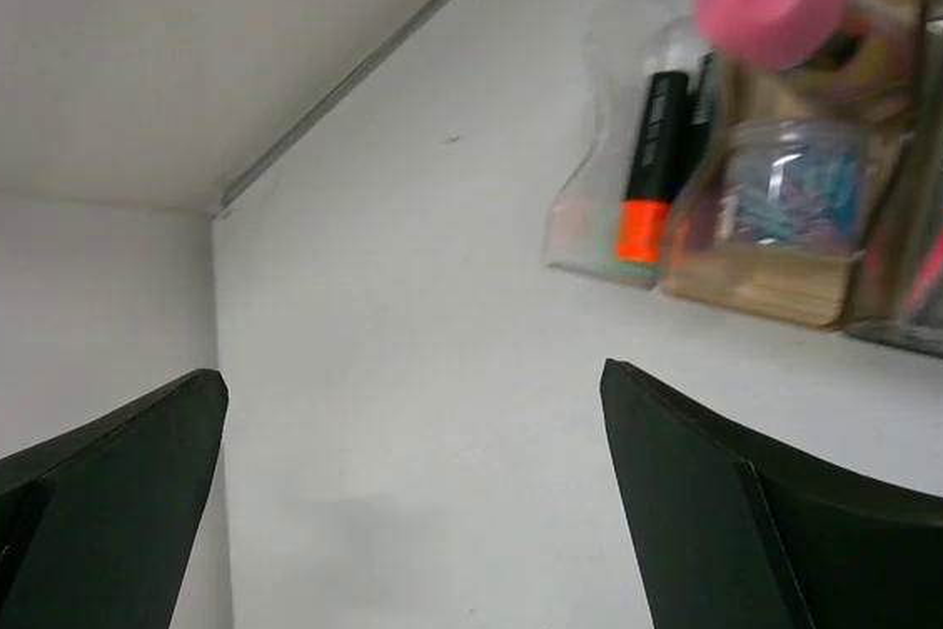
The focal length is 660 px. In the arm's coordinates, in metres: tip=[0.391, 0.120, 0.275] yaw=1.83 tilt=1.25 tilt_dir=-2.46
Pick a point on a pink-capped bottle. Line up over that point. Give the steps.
Pink-capped bottle: pixel (778, 5)
Going straight down, the gripper lands at: (850, 388)
Error right in the image: about 0.040 m (as if seen from straight overhead; perspective puts the point's pixel left of the landing spot)
Error up in the image: about 0.120 m
Image right, in the arm's axes = (cos(yaw), sin(yaw)) = (cos(1.83), sin(1.83)) = (-0.256, 0.967)
Image up, in the arm's axes = (-sin(yaw), cos(yaw)) = (-0.967, -0.256)
Move = error right * image right + error up * image up = 0.040 * (-0.256, 0.967) + 0.120 * (-0.967, -0.256) = (-0.126, 0.008) m
Target = tip + move = (0.391, 0.120) + (-0.126, 0.008) = (0.265, 0.128) m
Distance to move = sqrt((-0.126)^2 + 0.008^2) = 0.126 m
Lined up before the move (within 0.02 m)? 0.126 >= 0.02, so no
